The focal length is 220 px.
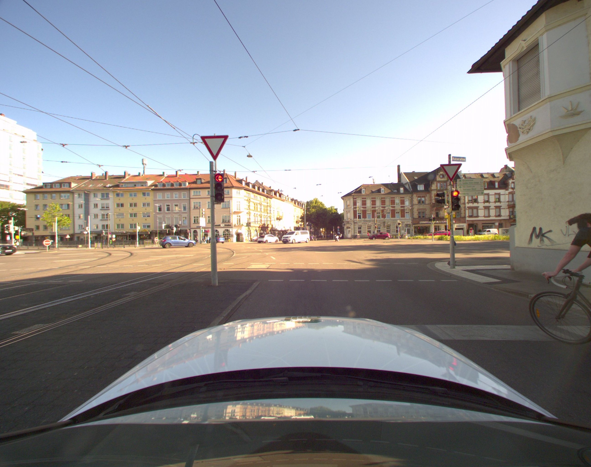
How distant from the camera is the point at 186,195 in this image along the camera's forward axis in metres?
58.3

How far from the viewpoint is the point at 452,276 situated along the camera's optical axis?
760 cm

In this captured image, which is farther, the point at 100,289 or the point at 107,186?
the point at 107,186

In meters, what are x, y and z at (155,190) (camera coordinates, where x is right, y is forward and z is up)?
(-37.93, 58.24, 10.91)

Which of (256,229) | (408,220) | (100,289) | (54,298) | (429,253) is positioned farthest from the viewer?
(256,229)

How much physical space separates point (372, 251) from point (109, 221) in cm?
6973

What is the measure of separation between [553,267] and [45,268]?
58.8 feet

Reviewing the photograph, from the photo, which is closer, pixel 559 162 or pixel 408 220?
pixel 559 162

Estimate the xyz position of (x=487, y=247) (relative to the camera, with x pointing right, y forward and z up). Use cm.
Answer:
(1586, 1863, -127)

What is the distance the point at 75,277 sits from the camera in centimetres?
808

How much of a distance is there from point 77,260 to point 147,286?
43.4 feet

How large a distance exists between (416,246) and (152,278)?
20909mm

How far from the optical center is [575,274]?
115 inches

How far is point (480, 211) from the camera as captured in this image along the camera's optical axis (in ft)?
187

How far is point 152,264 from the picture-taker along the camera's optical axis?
37.3ft

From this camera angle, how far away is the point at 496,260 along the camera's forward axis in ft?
34.1

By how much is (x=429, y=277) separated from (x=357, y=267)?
111 inches

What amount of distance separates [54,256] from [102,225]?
5151cm

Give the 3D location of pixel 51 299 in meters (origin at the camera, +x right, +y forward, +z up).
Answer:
(-5.74, 5.11, -1.55)

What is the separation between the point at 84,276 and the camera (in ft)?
26.8

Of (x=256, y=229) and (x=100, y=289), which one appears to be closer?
(x=100, y=289)

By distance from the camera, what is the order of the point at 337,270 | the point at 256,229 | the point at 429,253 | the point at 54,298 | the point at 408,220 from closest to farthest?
the point at 54,298
the point at 337,270
the point at 429,253
the point at 408,220
the point at 256,229

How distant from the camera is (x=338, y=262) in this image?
1116 cm
